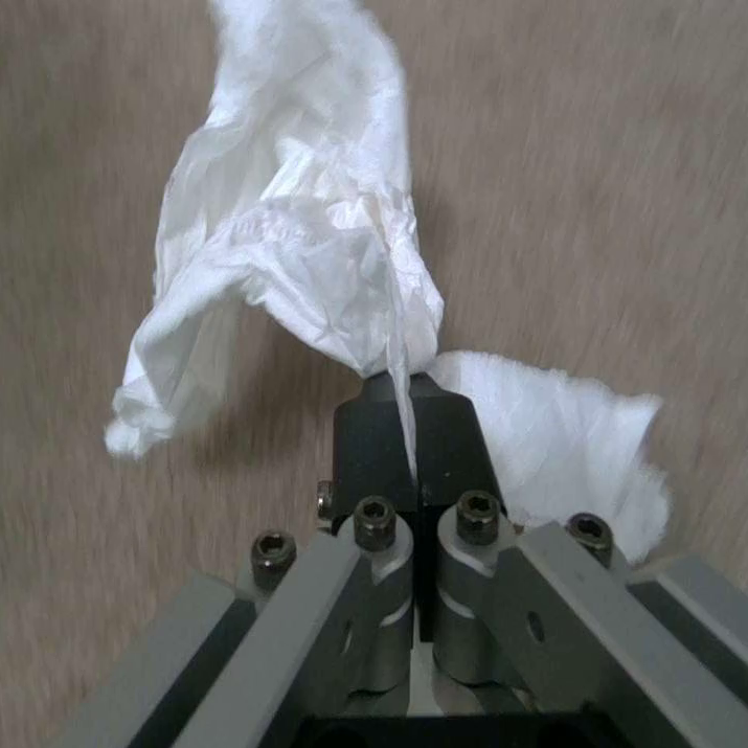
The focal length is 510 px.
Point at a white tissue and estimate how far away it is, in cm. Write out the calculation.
Location: (287, 212)
Opposite edges: (161, 213), (421, 262)
Span in pixels = √((421 − 161)² + (262 − 213)²) = 265 px
Actual span ≈ 7.8 cm
Depth = focal length × actual span / span in pixels = 510 × 7.8 / 265 = 15.0 cm
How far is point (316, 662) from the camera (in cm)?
7.1
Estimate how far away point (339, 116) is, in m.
0.152
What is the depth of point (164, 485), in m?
0.151
